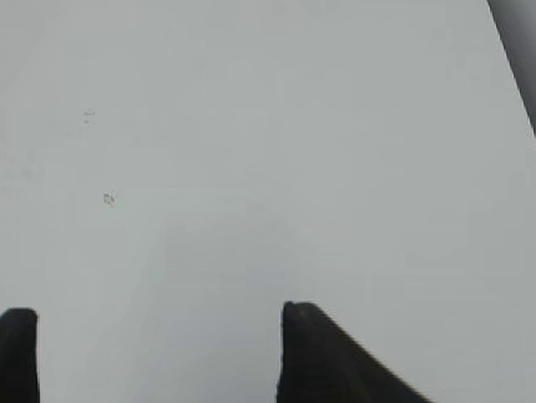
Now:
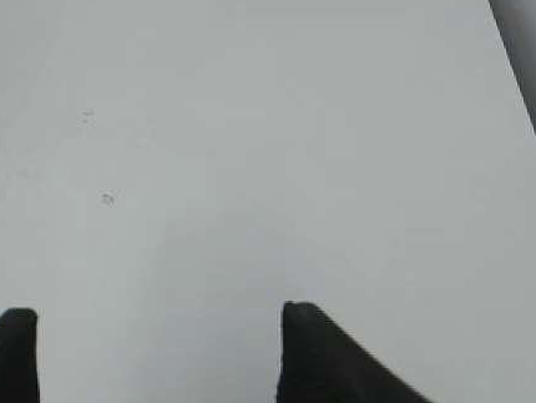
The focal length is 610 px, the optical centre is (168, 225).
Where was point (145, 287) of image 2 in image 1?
[145, 287]
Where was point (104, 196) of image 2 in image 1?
[104, 196]
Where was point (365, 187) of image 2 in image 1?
[365, 188]
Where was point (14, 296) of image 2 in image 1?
[14, 295]
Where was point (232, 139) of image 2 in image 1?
[232, 139]
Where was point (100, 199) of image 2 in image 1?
[100, 198]
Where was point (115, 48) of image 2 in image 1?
[116, 48]
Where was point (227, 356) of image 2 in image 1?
[227, 355]
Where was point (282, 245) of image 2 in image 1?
[282, 245]
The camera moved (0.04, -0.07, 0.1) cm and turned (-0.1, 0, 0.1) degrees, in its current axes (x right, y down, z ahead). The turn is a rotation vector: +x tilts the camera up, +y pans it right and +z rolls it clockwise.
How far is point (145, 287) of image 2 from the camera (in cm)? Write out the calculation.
In image 1: (145, 287)
Lens distortion: small
With the camera's turn undone = (145, 287) rotated by (0.1, 0, -0.1) degrees = (145, 286)
Shift in y = 286 - 287 = -1 px, too small to triangulate
Estimated depth: about 37.8 cm
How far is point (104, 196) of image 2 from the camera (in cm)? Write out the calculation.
In image 1: (104, 196)
Lens distortion: small
With the camera's turn undone = (104, 196) rotated by (0.1, 0, -0.1) degrees = (104, 195)
Shift in y = 195 - 196 = -1 px, too small to triangulate
Estimated depth: about 41.8 cm
